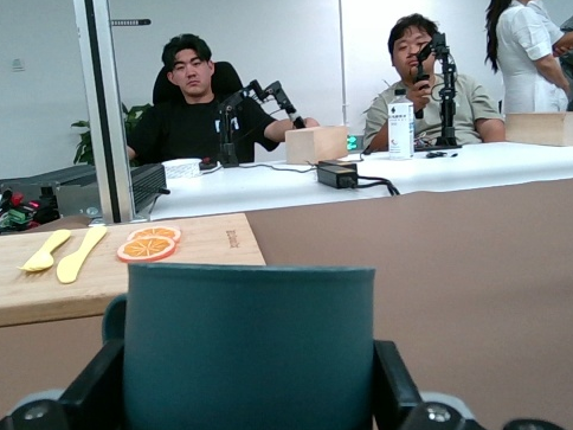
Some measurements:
Prompt: For this image, determine the depth of pixel [384, 424].
Response: 12.8 centimetres.

Prompt: distance from camera to pixel [371, 414]?
Response: 12.8 centimetres.

Prompt: is pixel [517, 319] nearer to camera compared to pixel [178, 117]
Write 1 for yes and 0 for no.
Response: 1

Prompt: From the camera, how far is pixel [548, 103]?
Response: 201.4 centimetres.

Prompt: Quick one: pixel [42, 267] nearer the lens than pixel [530, 206]? Write 1 for yes and 0 for no.
Response: 1

Prompt: Distance from pixel [530, 206] to pixel [371, 414]?
Response: 57.8 centimetres.

